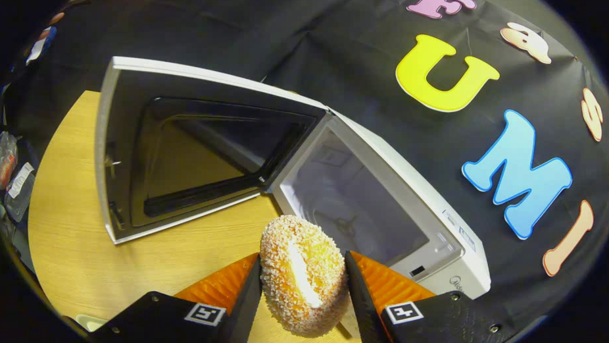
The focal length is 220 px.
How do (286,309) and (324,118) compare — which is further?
(324,118)

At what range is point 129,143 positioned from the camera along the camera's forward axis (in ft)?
0.396

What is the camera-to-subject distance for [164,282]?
184 mm

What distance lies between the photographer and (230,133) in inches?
8.90

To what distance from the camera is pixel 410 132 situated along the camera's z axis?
60.5 cm

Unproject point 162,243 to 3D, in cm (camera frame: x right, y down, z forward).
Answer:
(-19.5, 11.3, 22.6)

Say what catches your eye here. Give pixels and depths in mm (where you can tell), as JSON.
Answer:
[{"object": "wooden table", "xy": [78, 255]}, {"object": "crumb-coated orange bun", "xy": [302, 274], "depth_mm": 106}, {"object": "white microwave", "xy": [380, 190]}]

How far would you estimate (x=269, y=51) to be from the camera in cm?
81.7

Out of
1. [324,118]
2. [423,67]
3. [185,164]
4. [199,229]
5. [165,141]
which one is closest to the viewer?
[165,141]

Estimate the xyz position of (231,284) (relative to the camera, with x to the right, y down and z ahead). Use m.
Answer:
(-0.039, 0.069, 0.093)

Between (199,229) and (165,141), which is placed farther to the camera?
(199,229)

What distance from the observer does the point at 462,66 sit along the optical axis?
484 millimetres

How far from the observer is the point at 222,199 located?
1.031ft

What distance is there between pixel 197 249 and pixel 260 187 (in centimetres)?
19.5

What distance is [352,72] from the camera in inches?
28.26

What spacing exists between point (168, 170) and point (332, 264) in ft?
0.603

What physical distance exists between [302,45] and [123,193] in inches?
37.72

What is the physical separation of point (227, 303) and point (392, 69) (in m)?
0.826
